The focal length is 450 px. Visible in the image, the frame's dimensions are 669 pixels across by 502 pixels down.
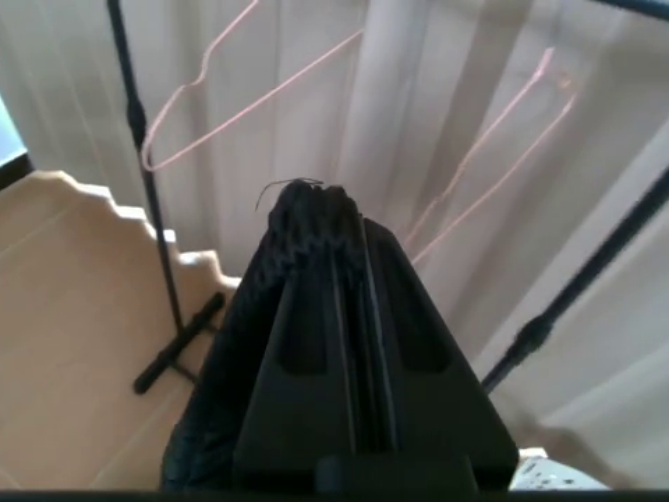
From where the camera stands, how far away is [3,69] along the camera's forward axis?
1.410m

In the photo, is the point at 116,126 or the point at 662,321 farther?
the point at 116,126

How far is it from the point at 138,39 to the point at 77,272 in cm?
87.4

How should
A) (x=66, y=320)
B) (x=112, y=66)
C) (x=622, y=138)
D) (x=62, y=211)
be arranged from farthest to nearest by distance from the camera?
(x=62, y=211) → (x=66, y=320) → (x=112, y=66) → (x=622, y=138)

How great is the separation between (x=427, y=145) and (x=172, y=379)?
100.6 cm

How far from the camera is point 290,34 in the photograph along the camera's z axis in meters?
0.797

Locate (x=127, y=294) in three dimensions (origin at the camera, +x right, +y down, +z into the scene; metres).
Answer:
(-0.698, 0.149, 1.501)

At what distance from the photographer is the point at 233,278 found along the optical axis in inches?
61.97

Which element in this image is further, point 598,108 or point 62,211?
point 62,211

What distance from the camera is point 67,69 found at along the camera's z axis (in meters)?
1.271

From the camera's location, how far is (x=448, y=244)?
0.931 meters

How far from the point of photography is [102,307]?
1.459 meters

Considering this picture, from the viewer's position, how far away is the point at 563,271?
2.660 feet

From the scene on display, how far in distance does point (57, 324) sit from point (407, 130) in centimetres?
124.3

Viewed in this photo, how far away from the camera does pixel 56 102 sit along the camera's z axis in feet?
4.646

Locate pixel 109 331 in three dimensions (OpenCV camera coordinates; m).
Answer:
(-0.715, 0.256, 1.407)

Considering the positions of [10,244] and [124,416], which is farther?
[10,244]

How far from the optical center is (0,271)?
1.482 meters

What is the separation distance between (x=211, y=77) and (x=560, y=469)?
3.773 feet

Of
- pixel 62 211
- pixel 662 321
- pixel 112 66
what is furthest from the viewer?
pixel 62 211

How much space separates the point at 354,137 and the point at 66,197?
4.784 feet

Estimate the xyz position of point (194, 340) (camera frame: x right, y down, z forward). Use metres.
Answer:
(-0.446, 0.288, 1.429)

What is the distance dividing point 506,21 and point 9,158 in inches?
71.42
